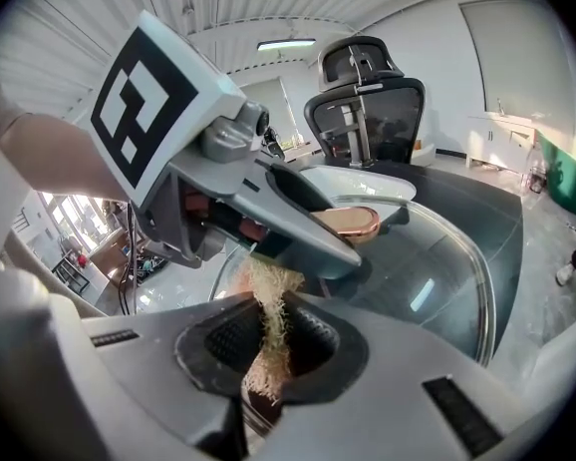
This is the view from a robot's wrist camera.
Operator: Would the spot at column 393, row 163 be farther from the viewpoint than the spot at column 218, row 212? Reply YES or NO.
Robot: YES
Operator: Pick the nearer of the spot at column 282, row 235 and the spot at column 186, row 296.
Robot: the spot at column 282, row 235
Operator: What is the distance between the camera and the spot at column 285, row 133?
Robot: 369.2 cm
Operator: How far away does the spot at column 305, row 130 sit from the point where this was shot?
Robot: 377.0 cm
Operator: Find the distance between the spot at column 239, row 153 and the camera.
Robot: 8.6 cm
